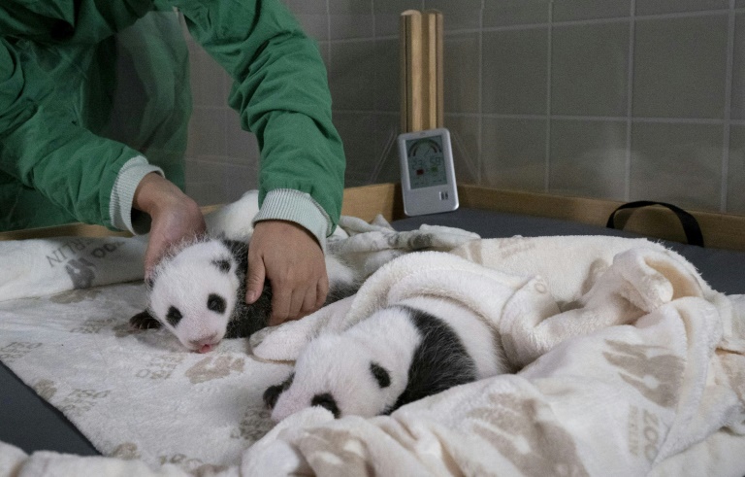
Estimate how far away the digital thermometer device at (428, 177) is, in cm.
167.9
